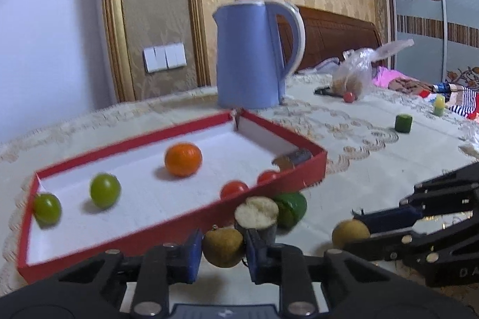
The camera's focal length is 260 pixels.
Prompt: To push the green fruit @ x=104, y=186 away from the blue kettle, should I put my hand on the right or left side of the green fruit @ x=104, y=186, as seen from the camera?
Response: right

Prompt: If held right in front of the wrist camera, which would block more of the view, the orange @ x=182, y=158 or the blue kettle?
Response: the blue kettle

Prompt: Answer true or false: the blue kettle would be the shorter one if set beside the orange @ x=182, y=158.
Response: false

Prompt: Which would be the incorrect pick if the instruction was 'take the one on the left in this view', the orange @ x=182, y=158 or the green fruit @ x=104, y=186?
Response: the orange

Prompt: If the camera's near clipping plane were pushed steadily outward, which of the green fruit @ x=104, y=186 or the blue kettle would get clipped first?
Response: the green fruit

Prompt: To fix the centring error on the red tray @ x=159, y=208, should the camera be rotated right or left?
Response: left

